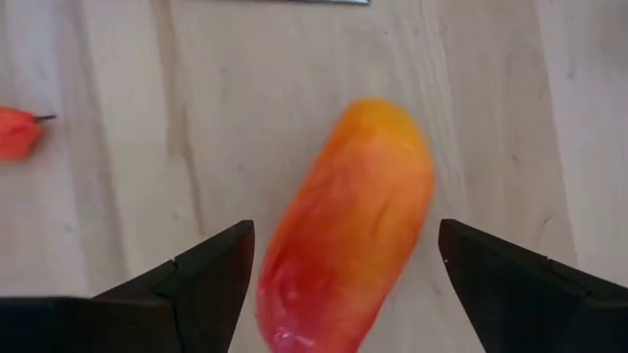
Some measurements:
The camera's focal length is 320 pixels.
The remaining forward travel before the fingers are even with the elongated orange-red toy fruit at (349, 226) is 6 millimeters.
